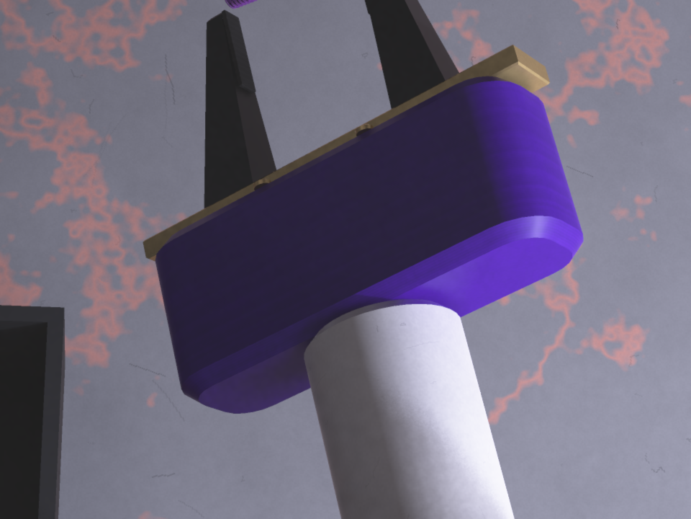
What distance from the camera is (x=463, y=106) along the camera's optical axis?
1.718ft

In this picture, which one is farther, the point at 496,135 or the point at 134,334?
the point at 134,334

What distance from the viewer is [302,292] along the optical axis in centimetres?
53.7

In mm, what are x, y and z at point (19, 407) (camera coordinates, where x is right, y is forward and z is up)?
(-120, 763, -55)

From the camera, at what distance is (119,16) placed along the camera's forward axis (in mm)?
820

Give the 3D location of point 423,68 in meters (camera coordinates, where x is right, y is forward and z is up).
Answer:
(0.021, 0.547, 0.050)

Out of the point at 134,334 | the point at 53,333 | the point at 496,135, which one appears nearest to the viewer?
the point at 496,135

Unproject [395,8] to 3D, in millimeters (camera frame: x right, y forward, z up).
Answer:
(14, 559, 68)

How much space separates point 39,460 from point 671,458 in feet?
0.784

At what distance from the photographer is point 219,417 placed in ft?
2.539

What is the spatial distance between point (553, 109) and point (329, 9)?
0.324 ft

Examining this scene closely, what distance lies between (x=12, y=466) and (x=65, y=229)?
3.71 inches

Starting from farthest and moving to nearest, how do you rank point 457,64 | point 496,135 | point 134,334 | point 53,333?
point 457,64, point 134,334, point 53,333, point 496,135

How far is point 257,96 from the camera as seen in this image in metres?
0.816

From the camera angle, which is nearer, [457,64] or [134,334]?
[134,334]

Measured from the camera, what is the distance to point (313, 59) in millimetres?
824

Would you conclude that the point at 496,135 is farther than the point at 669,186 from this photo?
No

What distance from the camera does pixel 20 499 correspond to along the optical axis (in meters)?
0.752

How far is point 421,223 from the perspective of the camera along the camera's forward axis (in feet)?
1.710

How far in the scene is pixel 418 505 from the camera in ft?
1.640

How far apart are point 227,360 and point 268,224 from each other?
0.123 ft

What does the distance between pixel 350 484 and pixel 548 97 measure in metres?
0.351

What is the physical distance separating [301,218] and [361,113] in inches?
11.08
